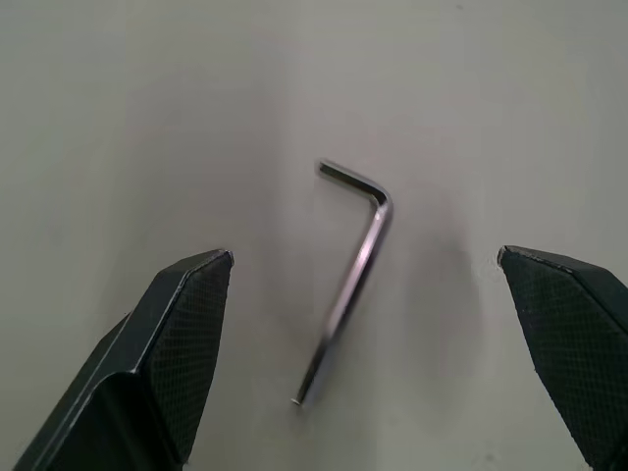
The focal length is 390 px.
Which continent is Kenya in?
Kenya is in Africa.
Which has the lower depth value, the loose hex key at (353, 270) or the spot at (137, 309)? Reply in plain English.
That would be the spot at (137, 309).
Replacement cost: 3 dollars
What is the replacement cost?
The replacement cost is 3 dollars.
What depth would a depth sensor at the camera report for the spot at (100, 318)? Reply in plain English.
Somewhere near 10.4cm.
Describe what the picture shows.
A small L-shaped metal hex key lies on a plain pale grey surface, with a dark gripper finger on each side of the view.
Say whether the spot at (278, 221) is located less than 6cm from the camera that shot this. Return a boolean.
false
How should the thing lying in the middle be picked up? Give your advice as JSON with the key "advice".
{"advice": "Line the fingers up on either side of the long straight part, lower them close to the surface, and close gently so it does not roll or slip."}
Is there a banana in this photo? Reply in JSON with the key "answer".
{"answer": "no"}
